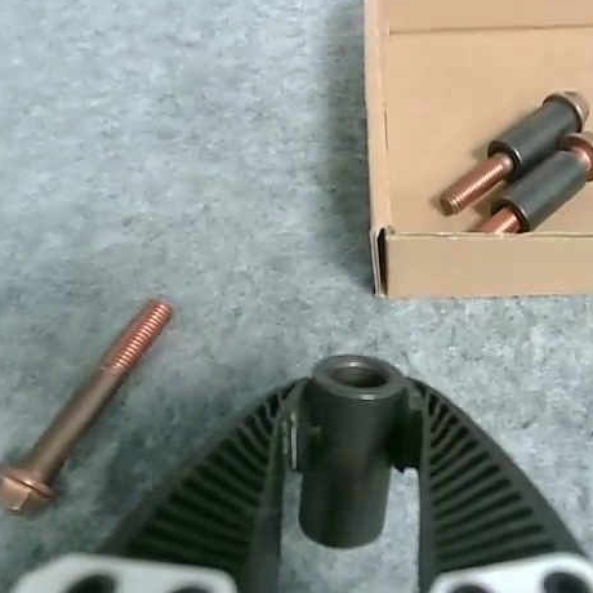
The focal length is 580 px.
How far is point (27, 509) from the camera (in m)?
0.16
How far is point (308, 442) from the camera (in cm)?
11.9
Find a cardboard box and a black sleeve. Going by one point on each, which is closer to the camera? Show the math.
Cardboard box: at (576, 261), depth ≈ 18.2 cm
Black sleeve: at (343, 485), depth ≈ 12.0 cm
Comparison: 12.0 < 18.2
Closer to the camera: black sleeve
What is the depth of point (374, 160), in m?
0.18
